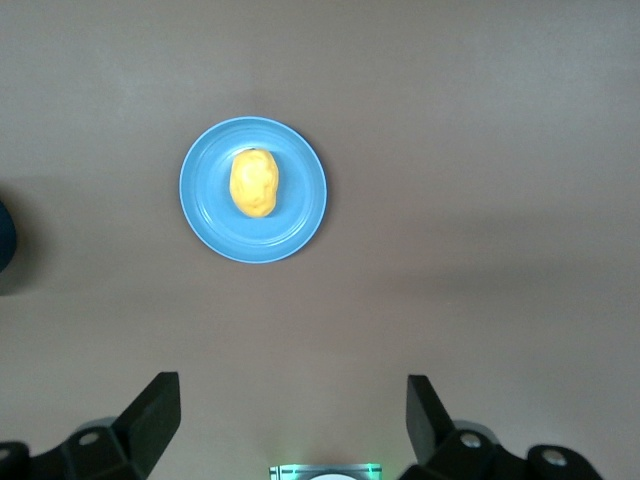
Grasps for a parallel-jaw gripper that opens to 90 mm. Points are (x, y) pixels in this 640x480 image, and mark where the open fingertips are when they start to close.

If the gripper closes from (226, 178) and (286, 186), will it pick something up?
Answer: Yes

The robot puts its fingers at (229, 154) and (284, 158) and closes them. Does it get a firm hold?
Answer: Yes

